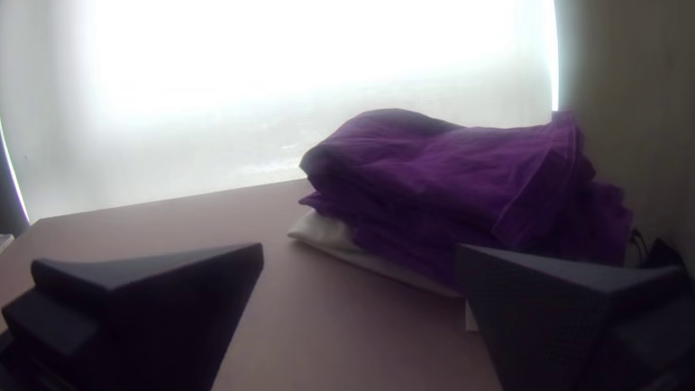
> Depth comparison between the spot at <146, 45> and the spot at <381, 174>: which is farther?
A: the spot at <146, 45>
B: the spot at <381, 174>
A: the spot at <146, 45>
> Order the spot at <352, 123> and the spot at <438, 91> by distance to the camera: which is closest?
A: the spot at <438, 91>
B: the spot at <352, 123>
B: the spot at <352, 123>
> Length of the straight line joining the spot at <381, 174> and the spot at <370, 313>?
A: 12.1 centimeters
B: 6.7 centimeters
A: 12.1 centimeters
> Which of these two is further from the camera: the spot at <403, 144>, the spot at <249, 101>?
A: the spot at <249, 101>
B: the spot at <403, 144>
A: the spot at <249, 101>
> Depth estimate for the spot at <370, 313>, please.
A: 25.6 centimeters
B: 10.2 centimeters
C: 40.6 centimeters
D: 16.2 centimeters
A: 25.6 centimeters
